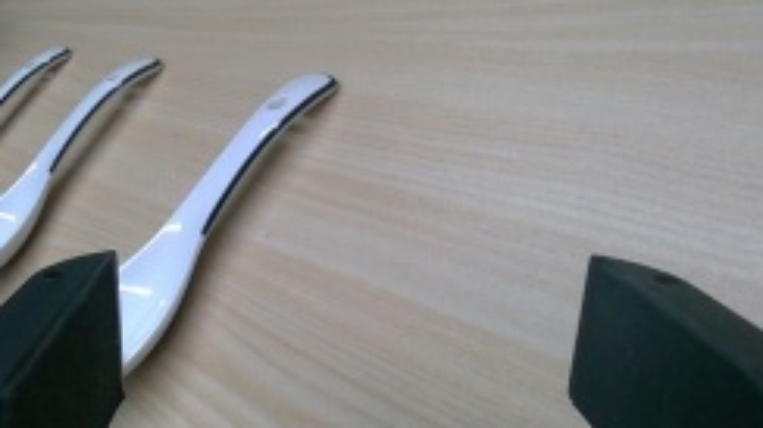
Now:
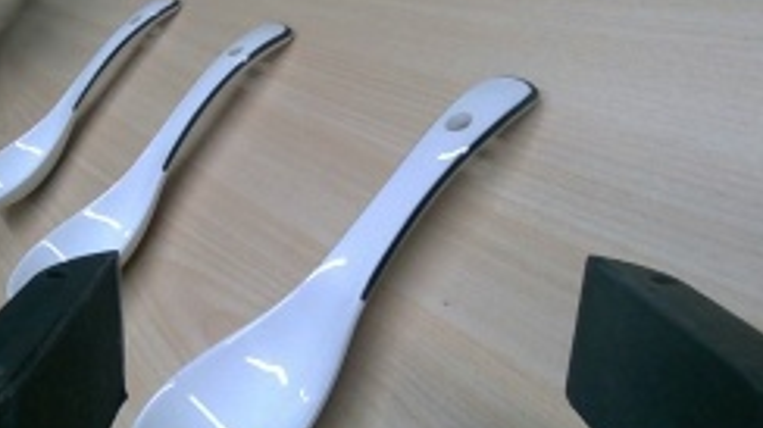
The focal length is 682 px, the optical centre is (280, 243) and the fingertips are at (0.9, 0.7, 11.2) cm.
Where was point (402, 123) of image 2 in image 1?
[240, 117]
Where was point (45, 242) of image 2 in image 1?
out of view
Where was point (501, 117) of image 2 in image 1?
[306, 99]
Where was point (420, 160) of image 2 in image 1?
[246, 138]
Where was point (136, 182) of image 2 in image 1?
[28, 184]
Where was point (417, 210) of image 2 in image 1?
[241, 172]
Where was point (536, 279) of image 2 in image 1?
[334, 208]
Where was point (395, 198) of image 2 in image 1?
[225, 166]
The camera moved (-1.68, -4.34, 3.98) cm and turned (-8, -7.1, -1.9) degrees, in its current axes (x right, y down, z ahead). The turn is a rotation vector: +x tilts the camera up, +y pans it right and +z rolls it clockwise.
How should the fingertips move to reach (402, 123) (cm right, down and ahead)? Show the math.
In image 1: (240, 117)
Lens distortion: small
With the camera's turn undone = (240, 117) rotated by (8, 7.1, 1.9) degrees = (331, 15)
Disparity in y = 15 - 123 = -108 px
Pixels from centre = 15 - 243 = -228 px
Depth = (focal length * move down - pixels from centre * move ahead) / disparity = (682 * (-4.34) - (-228) * 3.98) / (-108) = (-2959.88 - (-907.44)) / (-108) = -2052.44 / (-108) = 19.0 cm
Right of the camera = (x - centre x) * depth / focal length = (402 - 280) * 19.0 / 682 = 3.4 cm
Down from the camera = (y - centre y) * depth / focal length = (123 - 243) * 19.0 / 682 = -3.3 cm
Offset = (right, down, depth) - fingertips = (3.4, -3.3, 19.0) - (0.9, 0.7, 11.2) = (2.5, -4.0, 7.8) cm
Would closing now pinch that exact spot? no
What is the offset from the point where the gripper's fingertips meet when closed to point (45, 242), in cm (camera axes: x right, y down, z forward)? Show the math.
In image 1: out of view, so can't triangulate
Estimated depth ~ 24.5 cm
Right of the camera = (x - centre x) * depth / focal length = (45 - 280) * 24.5 / 682 = -8.4 cm
Down from the camera = (y - centre y) * depth / focal length = (242 - 243) * 24.5 / 682 = 0.0 cm
Offset = (right, down, depth) - fingertips = (-8.4, 0.0, 24.5) - (0.9, 0.7, 11.2) = (-9.3, -0.7, 13.3) cm
Would closing now pinch that exact spot? no
